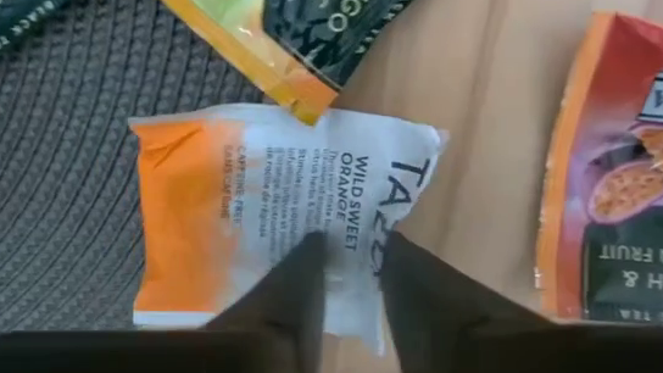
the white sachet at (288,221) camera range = 0.09 m
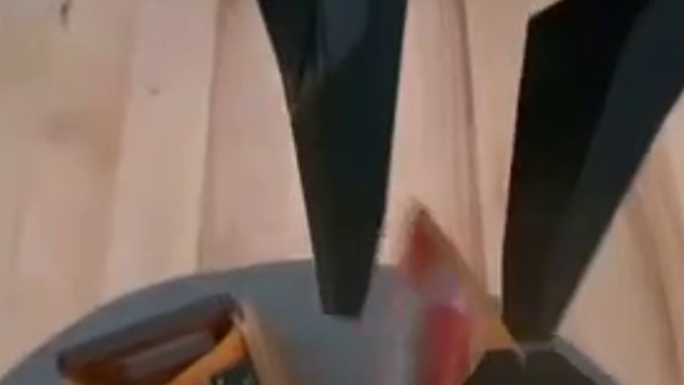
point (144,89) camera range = 0.46 m
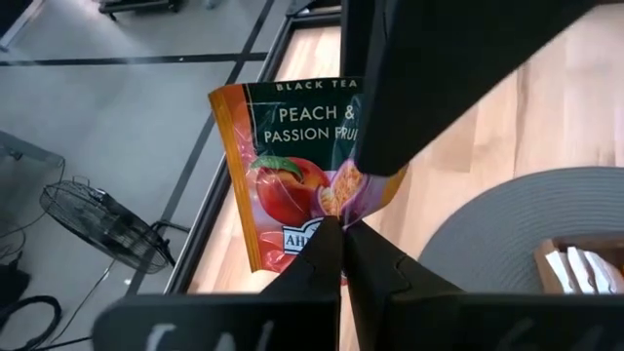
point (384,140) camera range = 0.08 m
